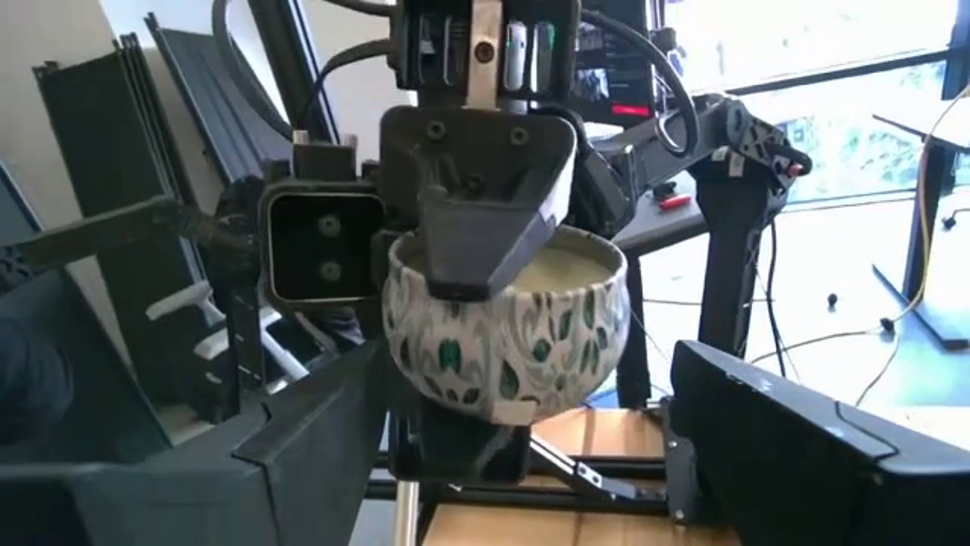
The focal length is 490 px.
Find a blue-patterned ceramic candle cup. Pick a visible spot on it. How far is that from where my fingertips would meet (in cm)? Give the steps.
Where the fingertips would meet: at (542, 357), depth: about 10.9 cm
Blue-patterned ceramic candle cup: at (506, 357), depth: about 10.2 cm
Forward = object depth - fingertip depth = 10.2 - 10.9 = -0.7 cm
Right of the fingertips: about -0.8 cm
Down from the fingertips: about -0.1 cm
Straight-line distance = sqrt(forward^2 + right^2 + down^2) = sqrt((-0.7)^2 + (-0.8)^2 + (-0.1)^2) = 1.1 cm
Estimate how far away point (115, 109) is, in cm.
179.2
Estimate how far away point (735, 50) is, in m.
3.053
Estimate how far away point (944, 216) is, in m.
2.801
